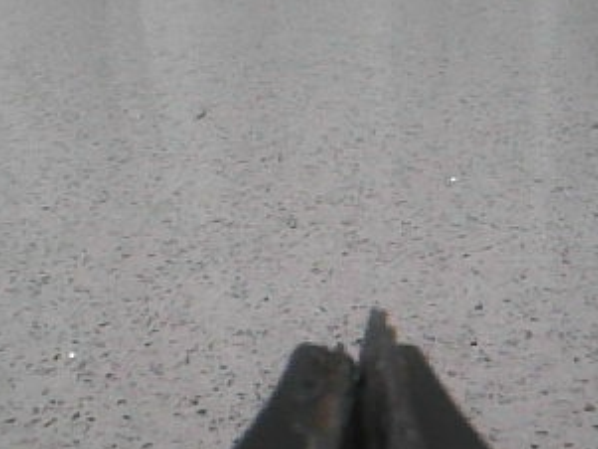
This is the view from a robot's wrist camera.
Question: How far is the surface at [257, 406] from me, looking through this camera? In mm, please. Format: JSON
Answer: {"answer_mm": 257}

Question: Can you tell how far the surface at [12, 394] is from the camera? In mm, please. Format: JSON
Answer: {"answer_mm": 269}

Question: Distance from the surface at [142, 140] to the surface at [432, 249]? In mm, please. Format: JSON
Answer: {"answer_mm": 163}

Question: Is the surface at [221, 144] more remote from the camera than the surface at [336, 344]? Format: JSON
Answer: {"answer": true}

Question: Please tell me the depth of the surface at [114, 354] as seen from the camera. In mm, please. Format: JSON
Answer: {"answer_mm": 283}

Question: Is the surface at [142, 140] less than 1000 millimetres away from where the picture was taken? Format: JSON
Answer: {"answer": true}

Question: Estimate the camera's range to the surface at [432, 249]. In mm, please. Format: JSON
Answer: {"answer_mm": 328}

